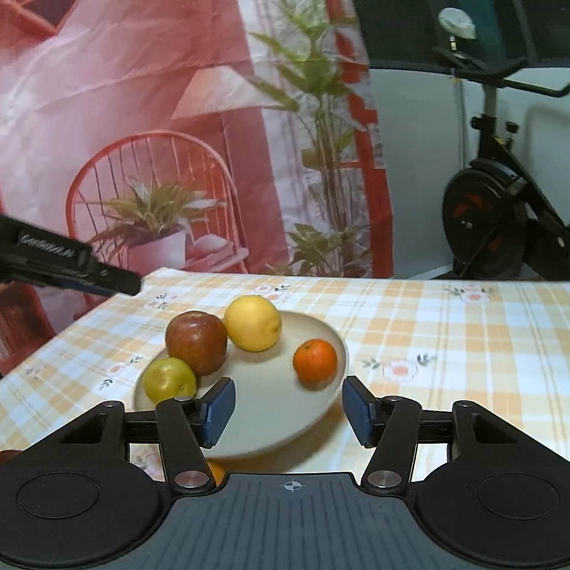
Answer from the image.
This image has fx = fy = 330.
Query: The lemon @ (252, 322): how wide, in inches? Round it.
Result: 2
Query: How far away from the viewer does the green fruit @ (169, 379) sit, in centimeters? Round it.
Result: 26
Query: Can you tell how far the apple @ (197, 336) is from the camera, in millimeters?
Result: 289
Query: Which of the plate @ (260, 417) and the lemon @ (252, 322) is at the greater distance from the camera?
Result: lemon
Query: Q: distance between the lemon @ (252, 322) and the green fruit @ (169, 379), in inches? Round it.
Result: 4
